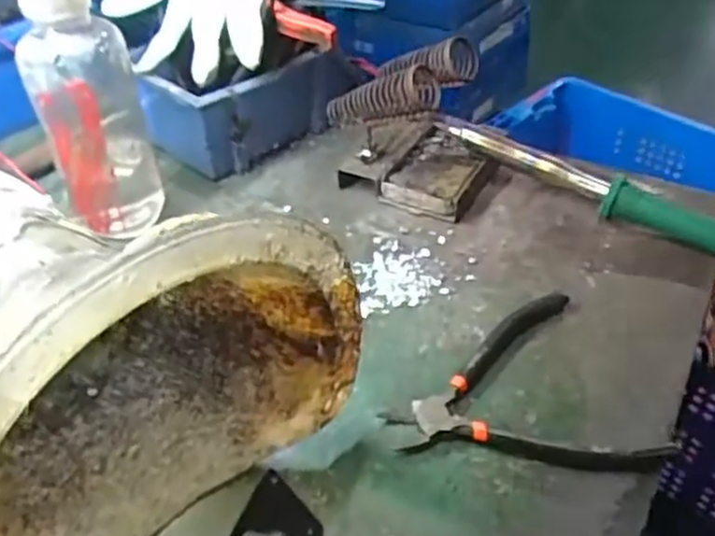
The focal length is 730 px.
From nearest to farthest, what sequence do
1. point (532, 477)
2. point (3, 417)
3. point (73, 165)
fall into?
point (3, 417) < point (532, 477) < point (73, 165)

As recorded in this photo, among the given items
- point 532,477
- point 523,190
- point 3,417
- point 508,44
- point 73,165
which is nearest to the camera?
point 3,417

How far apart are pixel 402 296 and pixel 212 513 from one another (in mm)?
188

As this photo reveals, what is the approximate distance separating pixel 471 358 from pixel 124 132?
0.311 metres

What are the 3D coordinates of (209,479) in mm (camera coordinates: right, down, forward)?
(-78, 111, 385)

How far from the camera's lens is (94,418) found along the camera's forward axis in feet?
1.265

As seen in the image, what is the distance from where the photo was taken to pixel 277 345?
371mm

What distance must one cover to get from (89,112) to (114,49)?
0.051 m

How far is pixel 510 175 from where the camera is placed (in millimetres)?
583

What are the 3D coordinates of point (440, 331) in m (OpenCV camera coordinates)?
(0.053, 0.040, 0.464)

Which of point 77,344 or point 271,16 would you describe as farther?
point 271,16

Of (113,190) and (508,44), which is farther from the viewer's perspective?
(508,44)

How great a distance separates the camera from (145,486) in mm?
376

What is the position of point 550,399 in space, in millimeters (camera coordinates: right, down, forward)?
(111, 75, 420)

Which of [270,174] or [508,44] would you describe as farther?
[508,44]

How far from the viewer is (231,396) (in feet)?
1.278

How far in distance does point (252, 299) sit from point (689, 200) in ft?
1.289

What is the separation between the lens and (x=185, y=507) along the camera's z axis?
1.240ft

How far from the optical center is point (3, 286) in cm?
31.9

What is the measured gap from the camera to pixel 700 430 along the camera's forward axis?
740mm

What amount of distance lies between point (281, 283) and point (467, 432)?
0.144 metres

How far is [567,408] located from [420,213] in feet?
0.654

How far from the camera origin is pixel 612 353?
448 mm
